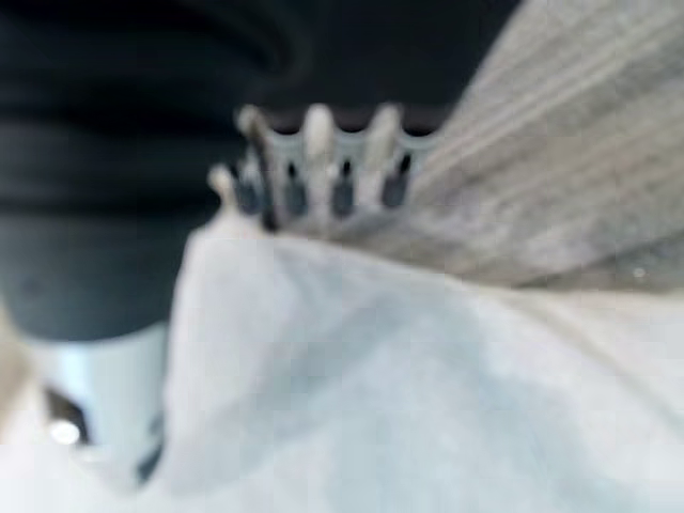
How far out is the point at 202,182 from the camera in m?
0.07

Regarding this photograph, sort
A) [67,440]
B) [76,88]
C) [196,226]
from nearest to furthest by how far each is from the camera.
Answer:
[76,88]
[196,226]
[67,440]

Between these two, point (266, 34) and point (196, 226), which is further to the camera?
point (196, 226)

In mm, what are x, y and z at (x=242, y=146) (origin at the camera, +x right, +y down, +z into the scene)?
(-18, -27, 73)

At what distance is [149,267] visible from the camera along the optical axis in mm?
81

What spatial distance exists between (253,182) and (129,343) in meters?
0.07

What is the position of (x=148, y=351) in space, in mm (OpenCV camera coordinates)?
(-53, 23, 100)

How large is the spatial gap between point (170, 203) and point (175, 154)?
12 millimetres

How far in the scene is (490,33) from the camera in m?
0.07

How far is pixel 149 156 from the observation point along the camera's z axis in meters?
0.06

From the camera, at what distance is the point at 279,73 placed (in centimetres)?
6.7

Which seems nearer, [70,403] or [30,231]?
[30,231]

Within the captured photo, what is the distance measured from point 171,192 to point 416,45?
2.26 inches

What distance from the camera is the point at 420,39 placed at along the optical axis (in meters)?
0.07

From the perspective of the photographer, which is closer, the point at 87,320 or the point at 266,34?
the point at 266,34

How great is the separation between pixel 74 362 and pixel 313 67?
0.10 metres

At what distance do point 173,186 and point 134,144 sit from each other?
0.036ft

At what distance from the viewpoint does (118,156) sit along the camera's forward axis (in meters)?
0.06

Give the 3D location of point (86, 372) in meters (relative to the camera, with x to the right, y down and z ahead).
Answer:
(-0.066, 0.028, 0.093)

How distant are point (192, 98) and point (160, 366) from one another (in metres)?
0.08

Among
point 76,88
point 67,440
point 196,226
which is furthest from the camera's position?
point 67,440

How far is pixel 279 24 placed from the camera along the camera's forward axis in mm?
57

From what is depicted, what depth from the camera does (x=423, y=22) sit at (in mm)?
63
